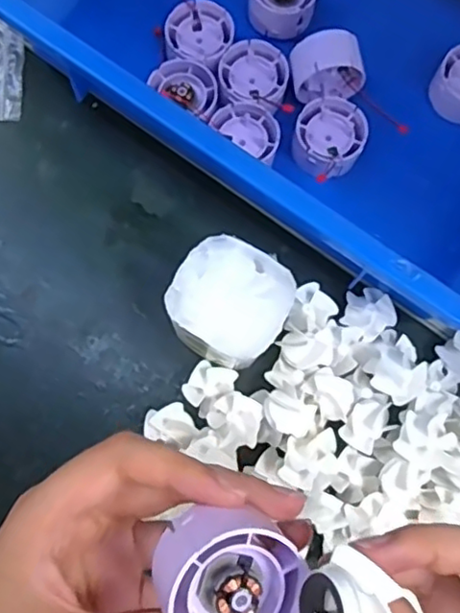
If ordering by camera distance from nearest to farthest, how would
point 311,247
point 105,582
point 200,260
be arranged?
point 105,582
point 200,260
point 311,247

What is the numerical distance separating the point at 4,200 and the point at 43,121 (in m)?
0.065

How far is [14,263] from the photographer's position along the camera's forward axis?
41.3 cm

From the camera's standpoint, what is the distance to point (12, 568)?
0.215m

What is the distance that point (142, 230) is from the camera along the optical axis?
41.8 centimetres

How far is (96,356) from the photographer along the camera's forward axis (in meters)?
0.401

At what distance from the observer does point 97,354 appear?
15.79 inches

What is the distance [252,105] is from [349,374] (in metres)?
0.188

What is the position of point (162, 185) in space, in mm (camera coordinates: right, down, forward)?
(-47, -84, 428)

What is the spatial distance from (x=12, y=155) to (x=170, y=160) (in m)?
0.110

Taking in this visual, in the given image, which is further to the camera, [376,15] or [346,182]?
[376,15]

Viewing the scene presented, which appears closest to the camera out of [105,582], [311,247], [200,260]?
[105,582]

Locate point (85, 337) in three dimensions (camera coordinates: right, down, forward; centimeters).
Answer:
(-9.5, 2.0, 40.3)

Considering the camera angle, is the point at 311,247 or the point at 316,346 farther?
the point at 311,247

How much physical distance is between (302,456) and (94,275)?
0.588ft

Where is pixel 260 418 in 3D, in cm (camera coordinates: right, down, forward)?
(1.8, 6.6, 36.3)

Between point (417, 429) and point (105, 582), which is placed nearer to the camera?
point (105, 582)

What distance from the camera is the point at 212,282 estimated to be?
0.346m

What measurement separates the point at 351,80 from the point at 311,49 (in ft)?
0.118

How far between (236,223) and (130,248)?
7.5 cm

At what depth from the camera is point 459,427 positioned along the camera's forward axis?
365 mm

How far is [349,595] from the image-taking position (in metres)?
0.175

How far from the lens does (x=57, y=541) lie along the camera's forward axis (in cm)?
21.5
